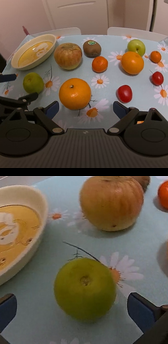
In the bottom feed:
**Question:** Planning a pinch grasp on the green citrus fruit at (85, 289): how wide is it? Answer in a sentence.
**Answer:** I'd put it at 2.0 in.

